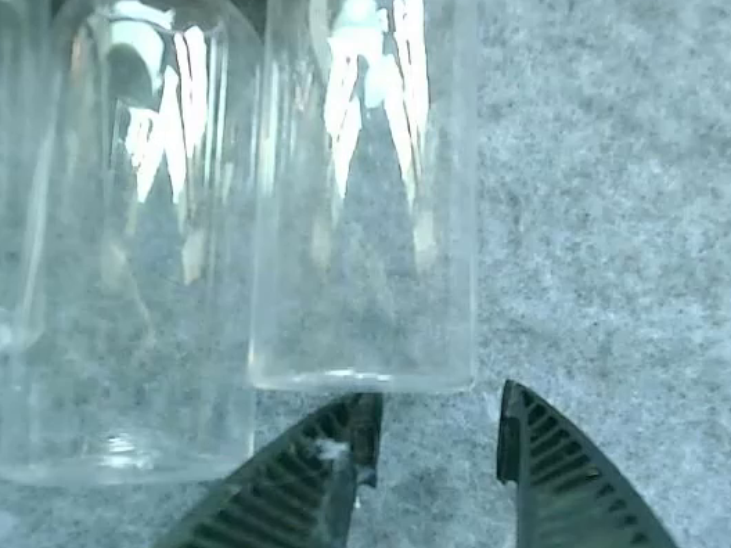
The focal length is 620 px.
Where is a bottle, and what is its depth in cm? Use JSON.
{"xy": [132, 390], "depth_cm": 13.5}
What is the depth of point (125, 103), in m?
0.14
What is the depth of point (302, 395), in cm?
13.6
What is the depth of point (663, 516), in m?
0.13
